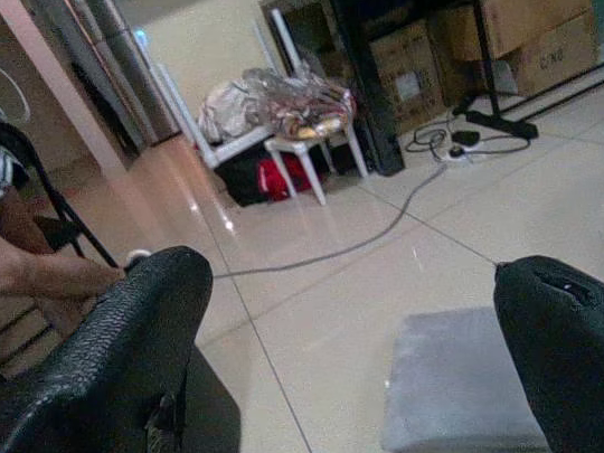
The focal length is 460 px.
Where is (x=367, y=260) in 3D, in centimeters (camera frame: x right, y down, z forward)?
(18.6, 9.3, 127.6)

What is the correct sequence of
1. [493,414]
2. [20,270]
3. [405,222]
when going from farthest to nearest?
1. [405,222]
2. [20,270]
3. [493,414]

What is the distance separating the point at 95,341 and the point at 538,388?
0.077 meters

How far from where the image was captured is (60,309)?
1.180 meters

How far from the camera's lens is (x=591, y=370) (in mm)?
68

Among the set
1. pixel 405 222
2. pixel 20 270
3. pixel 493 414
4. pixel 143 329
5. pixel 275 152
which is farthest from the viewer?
pixel 275 152

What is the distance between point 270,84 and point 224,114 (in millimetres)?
353

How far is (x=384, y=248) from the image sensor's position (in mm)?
1292

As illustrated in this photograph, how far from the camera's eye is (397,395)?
2.431 ft

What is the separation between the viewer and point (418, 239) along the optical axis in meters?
1.265

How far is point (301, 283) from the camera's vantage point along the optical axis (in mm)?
1307

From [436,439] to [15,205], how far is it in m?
1.025

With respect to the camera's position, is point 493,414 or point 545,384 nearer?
point 545,384

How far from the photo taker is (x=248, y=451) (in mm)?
898

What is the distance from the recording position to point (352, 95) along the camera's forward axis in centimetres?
158.1

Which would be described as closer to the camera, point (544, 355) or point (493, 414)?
point (544, 355)

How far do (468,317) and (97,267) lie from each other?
892mm

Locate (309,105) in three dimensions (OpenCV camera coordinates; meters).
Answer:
(0.027, -0.401, 1.524)

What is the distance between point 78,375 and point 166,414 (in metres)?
0.013

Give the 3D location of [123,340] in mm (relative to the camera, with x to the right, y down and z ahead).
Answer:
(-26, 17, 68)

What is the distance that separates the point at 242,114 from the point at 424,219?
89.5 centimetres

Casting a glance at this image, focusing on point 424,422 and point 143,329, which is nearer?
point 143,329

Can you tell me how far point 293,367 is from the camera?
1.039 m
